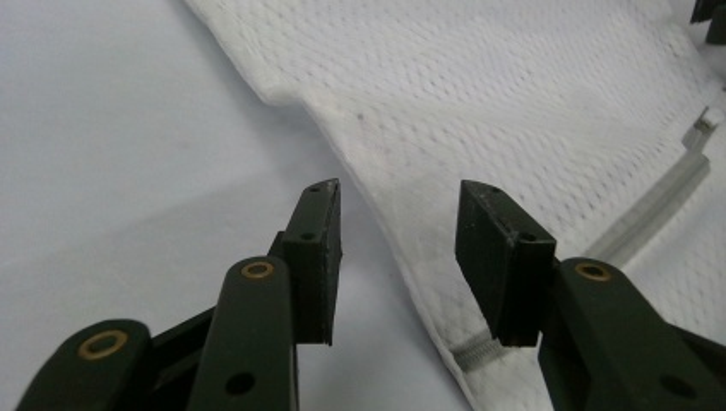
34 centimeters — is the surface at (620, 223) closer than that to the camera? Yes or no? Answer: yes
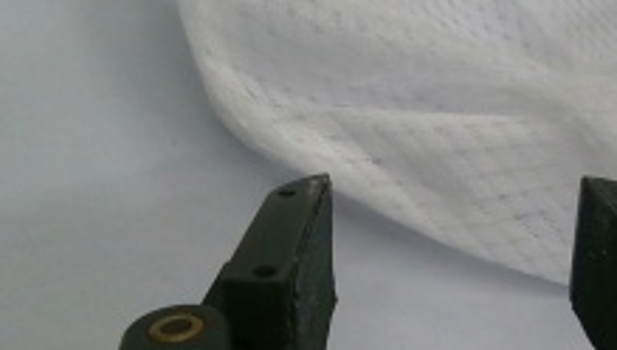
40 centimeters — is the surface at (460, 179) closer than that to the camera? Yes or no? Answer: yes
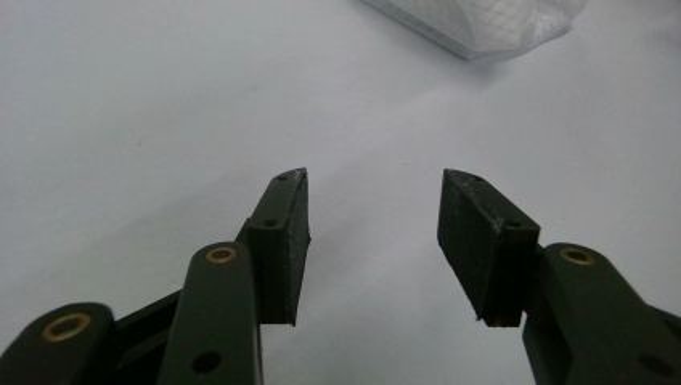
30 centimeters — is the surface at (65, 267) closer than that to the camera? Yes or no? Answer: yes
